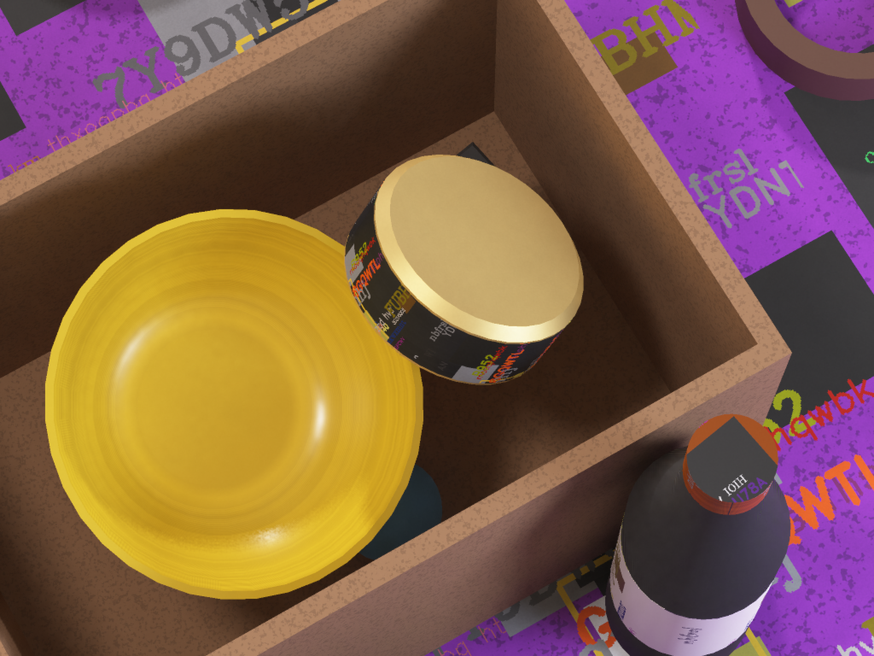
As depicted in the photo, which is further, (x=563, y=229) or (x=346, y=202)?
(x=346, y=202)

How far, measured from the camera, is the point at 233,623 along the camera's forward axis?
3.560 ft

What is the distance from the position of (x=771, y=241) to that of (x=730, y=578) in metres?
0.240

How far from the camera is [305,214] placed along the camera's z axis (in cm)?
113.9

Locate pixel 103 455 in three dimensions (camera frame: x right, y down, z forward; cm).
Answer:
(-12.2, 4.7, 97.0)

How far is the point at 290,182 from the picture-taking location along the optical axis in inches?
43.20

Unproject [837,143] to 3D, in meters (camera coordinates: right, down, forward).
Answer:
(0.174, -0.080, 1.150)

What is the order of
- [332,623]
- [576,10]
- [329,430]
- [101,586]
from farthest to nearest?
[576,10] > [101,586] > [329,430] > [332,623]

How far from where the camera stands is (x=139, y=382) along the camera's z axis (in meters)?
0.984

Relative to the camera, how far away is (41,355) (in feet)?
3.675

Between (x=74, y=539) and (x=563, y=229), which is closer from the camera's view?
(x=563, y=229)

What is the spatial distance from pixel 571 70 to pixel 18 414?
0.289 meters

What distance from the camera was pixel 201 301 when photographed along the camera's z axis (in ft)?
3.254

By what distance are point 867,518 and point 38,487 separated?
34.4 cm

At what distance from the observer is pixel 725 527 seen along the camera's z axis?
897mm

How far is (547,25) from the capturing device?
99.0 centimetres

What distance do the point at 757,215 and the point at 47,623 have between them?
1.136 ft

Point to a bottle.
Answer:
(699, 543)
